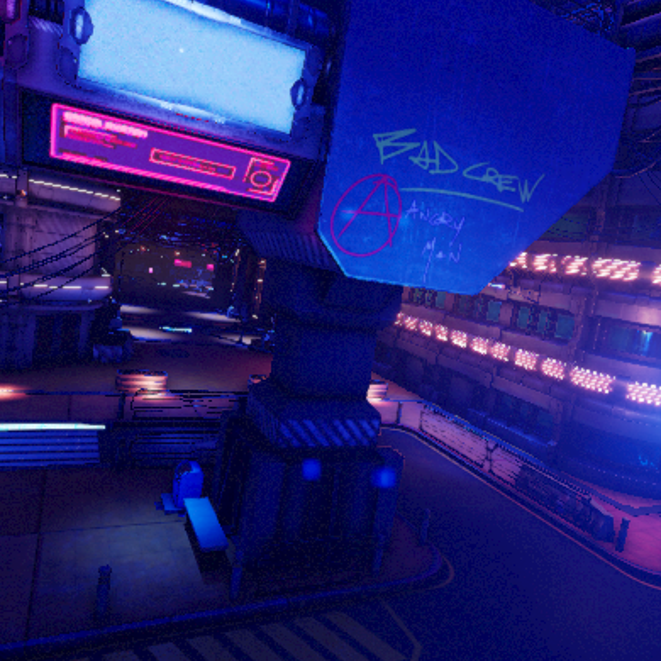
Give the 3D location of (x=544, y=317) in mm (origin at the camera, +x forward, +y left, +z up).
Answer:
(25932, -10582, 638)

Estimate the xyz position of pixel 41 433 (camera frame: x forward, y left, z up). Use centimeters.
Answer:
(2035, 1034, -369)

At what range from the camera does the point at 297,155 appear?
9.80m

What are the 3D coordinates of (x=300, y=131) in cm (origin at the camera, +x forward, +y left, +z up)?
(941, 48, 345)

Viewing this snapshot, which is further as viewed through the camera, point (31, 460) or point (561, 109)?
point (31, 460)

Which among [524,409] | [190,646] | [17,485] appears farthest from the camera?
[524,409]

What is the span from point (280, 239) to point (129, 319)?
3650 centimetres

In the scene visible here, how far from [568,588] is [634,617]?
166 cm

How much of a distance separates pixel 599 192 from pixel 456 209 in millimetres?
15113

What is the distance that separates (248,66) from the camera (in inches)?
346

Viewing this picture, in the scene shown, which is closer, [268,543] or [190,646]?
[190,646]

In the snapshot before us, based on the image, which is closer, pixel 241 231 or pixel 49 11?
pixel 49 11

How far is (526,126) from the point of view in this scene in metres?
11.3

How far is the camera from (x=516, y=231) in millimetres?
11752

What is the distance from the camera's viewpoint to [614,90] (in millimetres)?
12167

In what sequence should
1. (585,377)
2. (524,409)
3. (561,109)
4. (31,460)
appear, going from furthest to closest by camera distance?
(524,409) > (585,377) > (31,460) > (561,109)

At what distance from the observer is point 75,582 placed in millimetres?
12030

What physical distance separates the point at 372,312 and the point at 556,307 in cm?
1405

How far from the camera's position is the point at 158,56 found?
8.30 metres

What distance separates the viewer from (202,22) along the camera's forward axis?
27.4ft

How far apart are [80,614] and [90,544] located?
2.56 meters

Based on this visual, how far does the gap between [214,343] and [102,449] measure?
21.5 m

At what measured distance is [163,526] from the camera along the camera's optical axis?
14715mm
